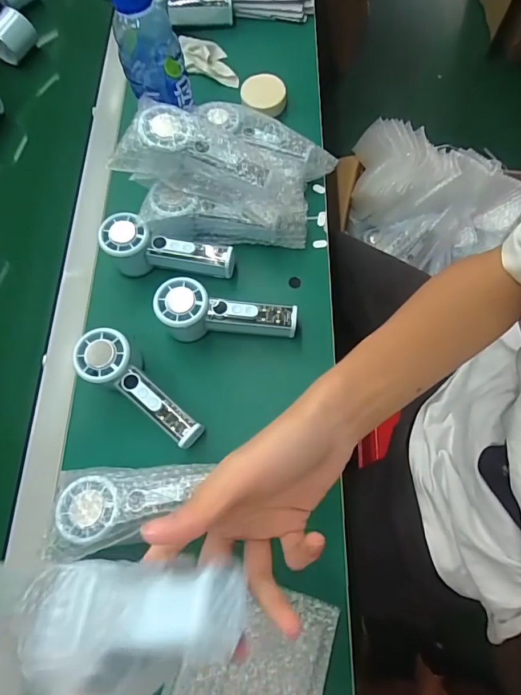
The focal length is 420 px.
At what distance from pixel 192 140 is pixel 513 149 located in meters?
1.770

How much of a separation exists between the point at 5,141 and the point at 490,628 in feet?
3.086

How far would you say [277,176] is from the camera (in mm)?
468

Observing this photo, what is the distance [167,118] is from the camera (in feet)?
1.466

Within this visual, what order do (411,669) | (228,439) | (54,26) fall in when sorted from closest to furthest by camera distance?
1. (228,439)
2. (54,26)
3. (411,669)

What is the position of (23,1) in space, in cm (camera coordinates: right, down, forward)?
(-40.4, -59.4, 72.0)

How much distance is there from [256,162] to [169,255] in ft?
0.475

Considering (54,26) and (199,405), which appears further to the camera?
(54,26)

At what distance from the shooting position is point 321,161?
535mm

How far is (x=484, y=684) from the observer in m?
0.899

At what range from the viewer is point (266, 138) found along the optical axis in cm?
52.8

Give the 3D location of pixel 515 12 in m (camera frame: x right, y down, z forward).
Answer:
(0.848, -1.115, 1.320)

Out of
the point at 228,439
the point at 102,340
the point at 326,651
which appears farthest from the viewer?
the point at 228,439

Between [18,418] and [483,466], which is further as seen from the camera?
[18,418]

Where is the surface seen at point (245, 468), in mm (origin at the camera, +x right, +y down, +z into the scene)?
(-7, 64, 231)

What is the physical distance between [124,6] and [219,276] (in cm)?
28.6

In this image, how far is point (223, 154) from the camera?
45.5 centimetres

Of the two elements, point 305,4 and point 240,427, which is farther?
point 305,4

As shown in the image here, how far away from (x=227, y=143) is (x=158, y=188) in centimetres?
10.2

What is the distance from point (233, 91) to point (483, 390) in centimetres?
55.3

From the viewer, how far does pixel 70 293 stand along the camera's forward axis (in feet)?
1.784

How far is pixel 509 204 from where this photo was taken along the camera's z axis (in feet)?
2.864

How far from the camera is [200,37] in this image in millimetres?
660
